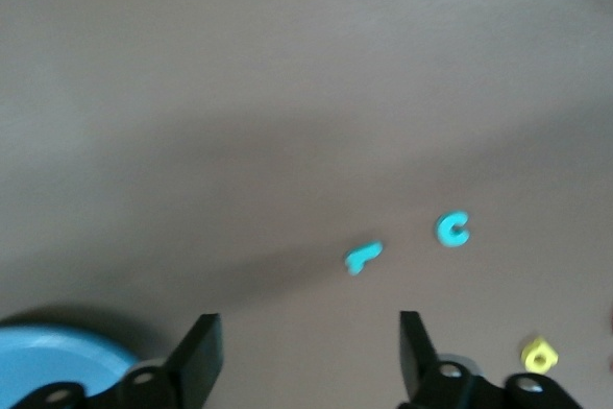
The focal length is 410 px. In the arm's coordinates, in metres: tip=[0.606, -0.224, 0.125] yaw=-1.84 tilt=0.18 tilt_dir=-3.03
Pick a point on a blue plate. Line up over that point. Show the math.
Blue plate: pixel (40, 355)
Spot straight below the gripper: (309, 215)
Error right in the picture ≈ -0.205 m
Error up in the picture ≈ -0.100 m
Picture right, in the arm's axes = (cos(yaw), sin(yaw)) = (cos(-1.84), sin(-1.84)) = (-0.266, -0.964)
Picture up, in the arm's axes = (-sin(yaw), cos(yaw)) = (0.964, -0.266)
Move = error right * picture right + error up * picture up = -0.205 * (-0.266, -0.964) + (-0.100) * (0.964, -0.266) = (-0.042, 0.224) m
Target = tip + move = (0.606, -0.224) + (-0.042, 0.224) = (0.564, 0.000) m
Distance to move = sqrt((-0.042)^2 + 0.224^2) = 0.228 m
Lined up to begin with (within 0.02 m)? 0.228 >= 0.02, so no
